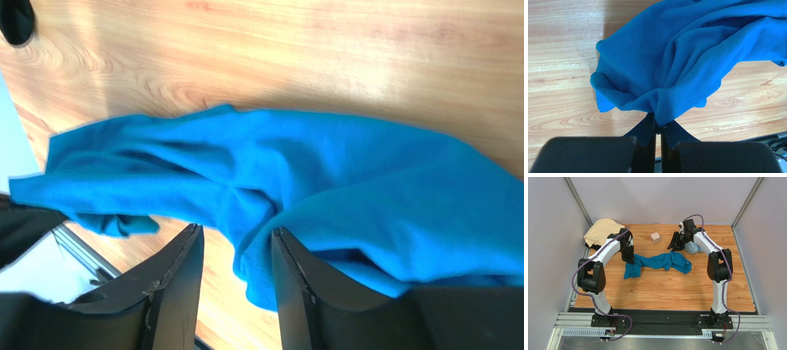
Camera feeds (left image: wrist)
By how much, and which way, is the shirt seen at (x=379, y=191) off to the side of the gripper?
Right 2.8 in
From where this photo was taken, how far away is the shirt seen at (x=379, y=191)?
6.7 in
